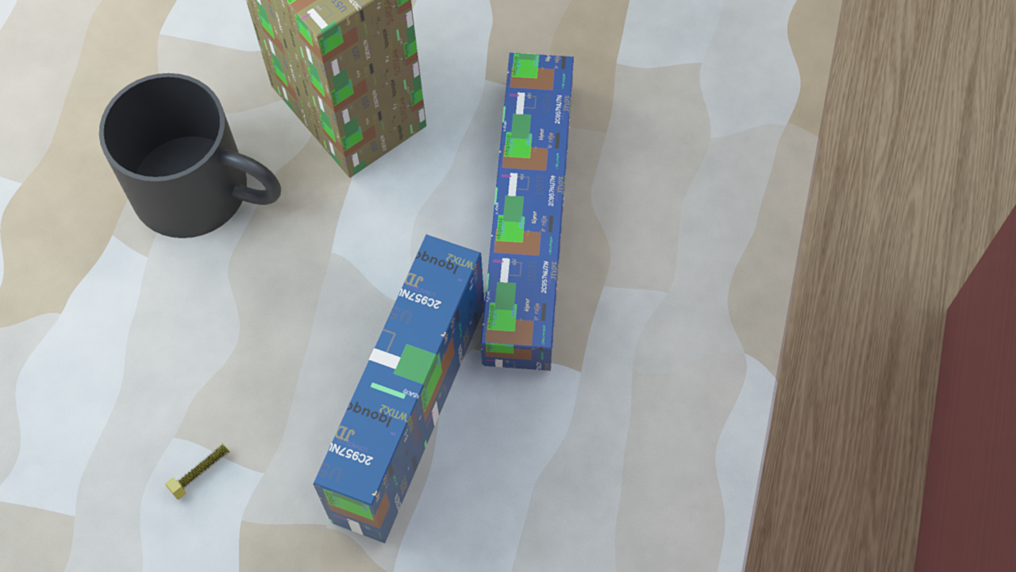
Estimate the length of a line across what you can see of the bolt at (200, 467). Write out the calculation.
Actual span ≈ 4.3 cm
Opposite edges: (170, 492), (226, 447)
Span in pixels = √((226 - 170)² + (492 - 447)²) = 72 px
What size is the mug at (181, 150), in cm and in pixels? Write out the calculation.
Actual span ≈ 11.0 cm
Opposite edges: (143, 77), (221, 225)
Span in pixels = √((221 - 143)² + (225 - 77)²) = 167 px
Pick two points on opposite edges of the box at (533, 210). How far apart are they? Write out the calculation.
Actual span ≈ 4.5 cm
Opposite edges: (494, 208), (562, 213)
Span in pixels = √((562 - 494)² + (213 - 208)²) = 68 px
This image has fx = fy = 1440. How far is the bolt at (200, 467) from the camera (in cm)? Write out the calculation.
Depth = focal length × actual span / span in pixels = 1440 × 4.3 / 72 = 86.0 cm
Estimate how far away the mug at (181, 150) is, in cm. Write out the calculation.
Depth = focal length × actual span / span in pixels = 1440 × 11.0 / 167 = 94.9 cm
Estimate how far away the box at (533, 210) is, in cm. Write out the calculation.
Depth = focal length × actual span / span in pixels = 1440 × 4.5 / 68 = 95.3 cm
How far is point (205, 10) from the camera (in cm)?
105.5
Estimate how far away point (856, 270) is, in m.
1.637
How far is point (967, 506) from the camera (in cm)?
132.0
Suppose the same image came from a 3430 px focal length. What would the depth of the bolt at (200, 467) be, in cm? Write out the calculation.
Depth = focal length × actual span / span in pixels = 3430 × 4.3 / 72 = 204.8 cm
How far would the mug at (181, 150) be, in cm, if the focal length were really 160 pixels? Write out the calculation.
Depth = focal length × actual span / span in pixels = 160 × 11.0 / 167 = 10.5 cm
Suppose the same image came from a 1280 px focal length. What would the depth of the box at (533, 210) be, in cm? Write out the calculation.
Depth = focal length × actual span / span in pixels = 1280 × 4.5 / 68 = 84.7 cm
